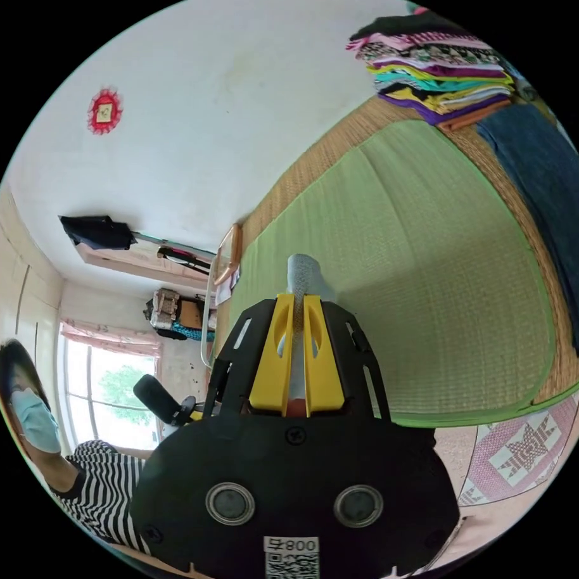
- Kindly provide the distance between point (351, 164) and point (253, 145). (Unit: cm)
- 61.5 cm
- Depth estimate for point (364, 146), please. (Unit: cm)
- 50.9 cm
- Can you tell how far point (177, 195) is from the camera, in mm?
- 1098 mm
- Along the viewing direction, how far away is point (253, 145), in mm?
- 814 mm
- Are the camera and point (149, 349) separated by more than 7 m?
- no
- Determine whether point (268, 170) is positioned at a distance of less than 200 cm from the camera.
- yes
